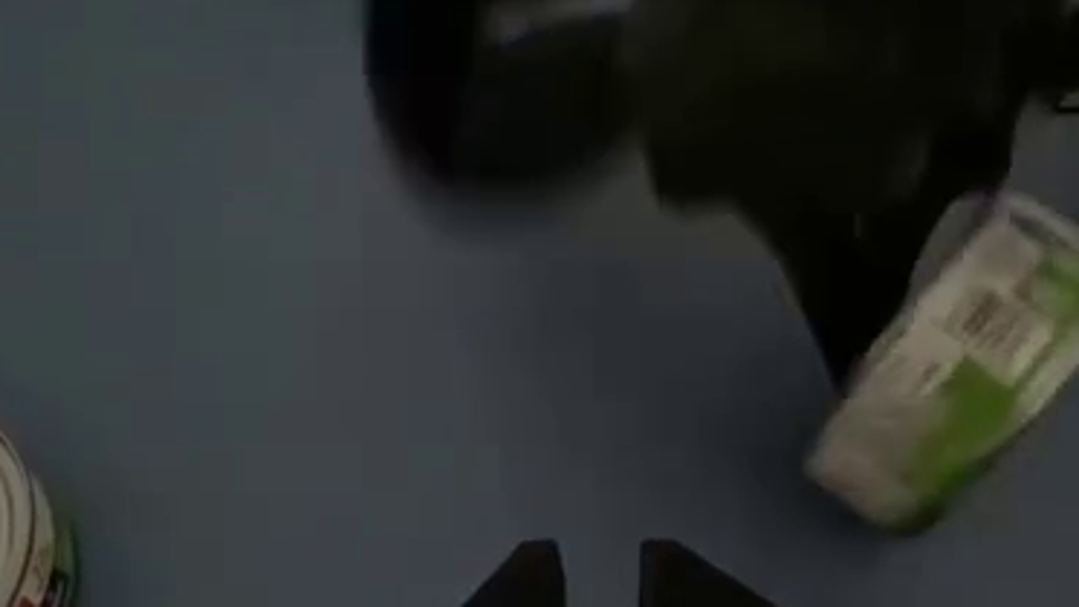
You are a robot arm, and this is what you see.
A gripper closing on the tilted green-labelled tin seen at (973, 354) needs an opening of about 3.4 centimetres.
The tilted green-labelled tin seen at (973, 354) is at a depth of 18.8 centimetres.
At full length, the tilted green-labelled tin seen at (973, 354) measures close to 7.6 centimetres.
